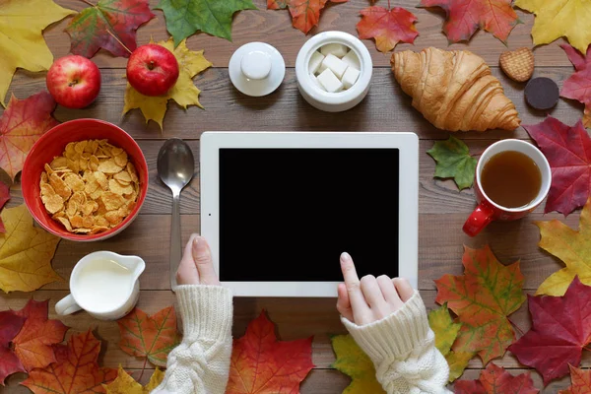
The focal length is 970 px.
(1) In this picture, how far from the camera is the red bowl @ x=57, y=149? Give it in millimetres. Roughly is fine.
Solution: 1070mm.
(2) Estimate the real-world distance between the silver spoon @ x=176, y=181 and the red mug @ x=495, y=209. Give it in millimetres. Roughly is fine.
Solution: 352mm.
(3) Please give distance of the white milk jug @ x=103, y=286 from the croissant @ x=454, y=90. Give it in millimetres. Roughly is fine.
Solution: 438mm.
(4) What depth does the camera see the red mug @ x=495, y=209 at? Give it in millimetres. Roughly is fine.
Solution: 1028mm.
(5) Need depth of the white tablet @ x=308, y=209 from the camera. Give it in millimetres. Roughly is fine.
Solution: 1020mm.
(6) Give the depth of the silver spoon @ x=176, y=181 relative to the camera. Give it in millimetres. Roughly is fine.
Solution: 1089mm.
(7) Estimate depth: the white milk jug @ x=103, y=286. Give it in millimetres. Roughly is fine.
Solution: 1060mm.
